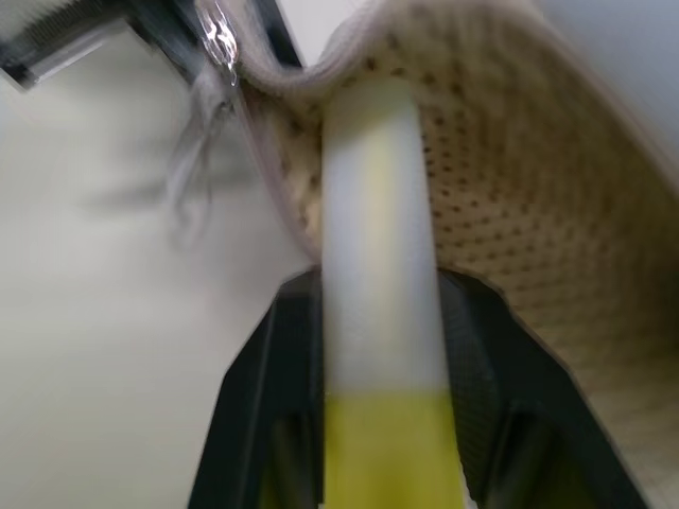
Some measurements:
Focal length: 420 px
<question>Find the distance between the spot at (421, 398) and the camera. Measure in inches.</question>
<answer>That's 2.9 in.</answer>
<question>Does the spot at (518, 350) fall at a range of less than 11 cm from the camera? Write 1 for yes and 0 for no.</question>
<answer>1</answer>
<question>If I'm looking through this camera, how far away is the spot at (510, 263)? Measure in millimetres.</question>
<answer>About 123 mm.</answer>
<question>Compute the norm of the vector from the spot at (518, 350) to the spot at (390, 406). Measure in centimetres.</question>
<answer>Somewhere around 2.3 cm.</answer>
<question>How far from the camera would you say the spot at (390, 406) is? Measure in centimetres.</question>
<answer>The spot at (390, 406) sits about 7.3 cm away.</answer>
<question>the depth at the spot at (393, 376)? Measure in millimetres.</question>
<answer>Its depth is about 74 mm.</answer>
